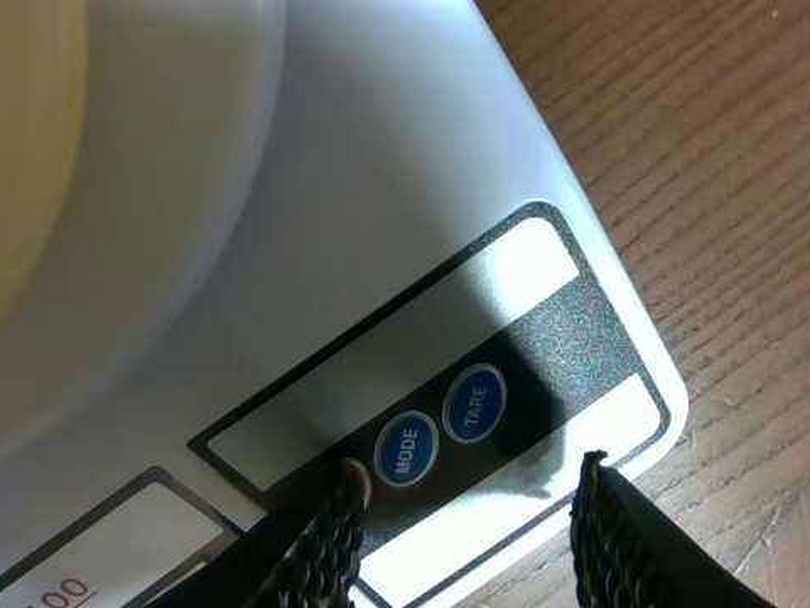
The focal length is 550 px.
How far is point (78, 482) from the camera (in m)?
0.08
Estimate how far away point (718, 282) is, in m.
0.12
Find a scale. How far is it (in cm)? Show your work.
Location: (329, 287)
Opposite edges: (17, 304), (642, 304)
Apparent size = 642 - 17 = 625 px
Actual size ≈ 9.0 cm
Depth = focal length · actual size / apparent size = 550 · 9.0 / 625 = 7.9 cm
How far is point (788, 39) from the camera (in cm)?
10.9
